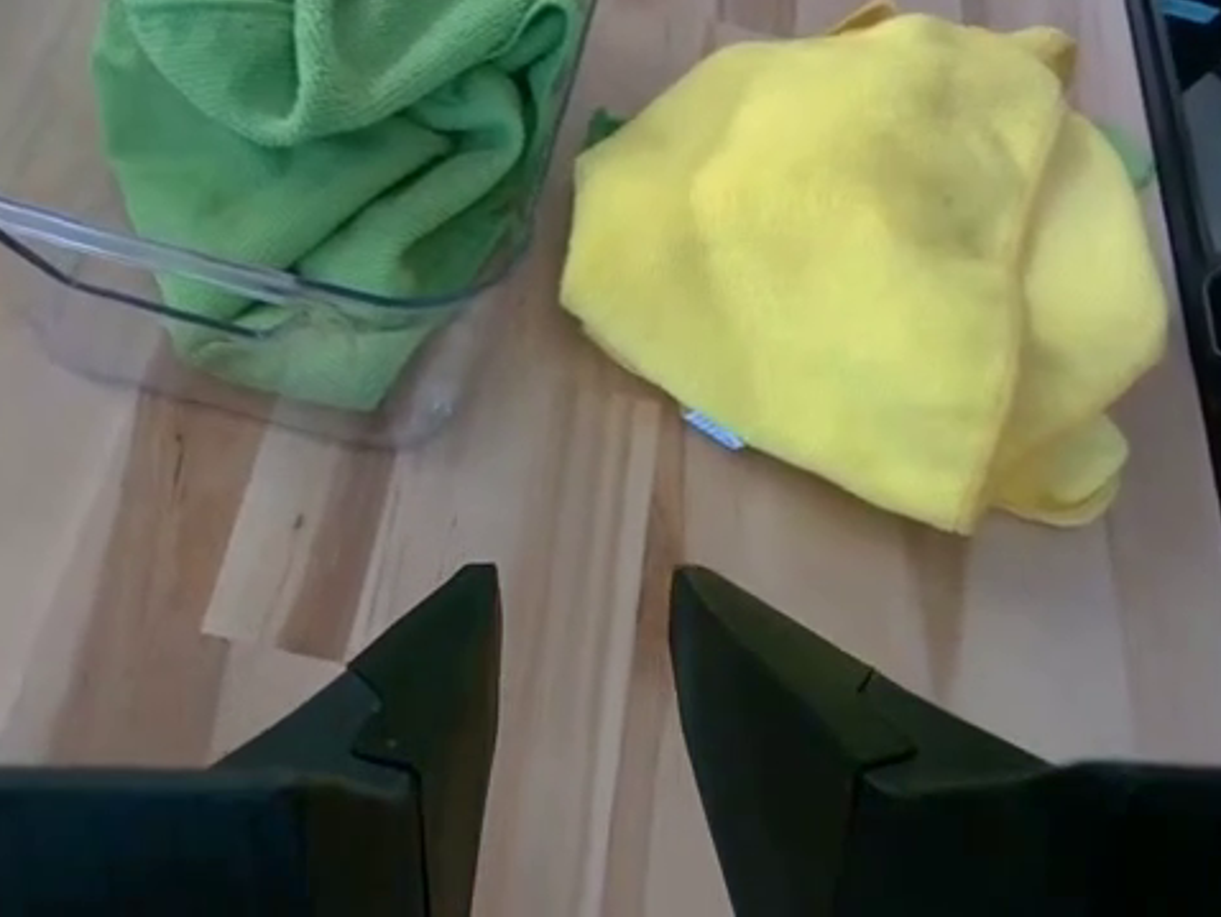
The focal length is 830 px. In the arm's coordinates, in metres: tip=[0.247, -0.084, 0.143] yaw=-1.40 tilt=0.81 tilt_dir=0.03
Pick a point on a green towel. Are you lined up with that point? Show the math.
Green towel: pixel (328, 123)
Spot straight below the gripper: (480, 750)
Gap right in the picture ~ -0.057 m
Gap up in the picture ~ 0.169 m
Picture right, in the arm's axes = (cos(yaw), sin(yaw)) = (cos(-1.40), sin(-1.40)) = (0.170, -0.985)
Picture up, in the arm's axes = (-sin(yaw), cos(yaw)) = (0.985, 0.170)
Move = gap right * picture right + gap up * picture up = -0.057 * (0.170, -0.985) + 0.169 * (0.985, 0.170) = (0.157, 0.085) m
Goal = tip + move = (0.247, -0.084) + (0.157, 0.085) = (0.404, 0.001) m
Length of the move = sqrt(0.157**2 + 0.085**2) = 0.179 m
Lined up (within 0.02 m)? 0.179 >= 0.02, so no
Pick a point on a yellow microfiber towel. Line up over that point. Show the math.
Yellow microfiber towel: pixel (862, 264)
Spot straight below the gripper: (480, 750)
Gap right in the picture ~ 0.106 m
Gap up in the picture ~ 0.134 m
Picture right, in the arm's axes = (cos(yaw), sin(yaw)) = (cos(-1.40), sin(-1.40)) = (0.170, -0.985)
Picture up, in the arm's axes = (-sin(yaw), cos(yaw)) = (0.985, 0.170)
Move = gap right * picture right + gap up * picture up = 0.106 * (0.170, -0.985) + 0.134 * (0.985, 0.170) = (0.150, -0.082) m
Goal = tip + move = (0.247, -0.084) + (0.150, -0.082) = (0.397, -0.166) m
Length of the move = sqrt(0.150**2 + (-0.082)**2) = 0.171 m
Already lined up (within 0.02 m)? 0.171 >= 0.02, so no
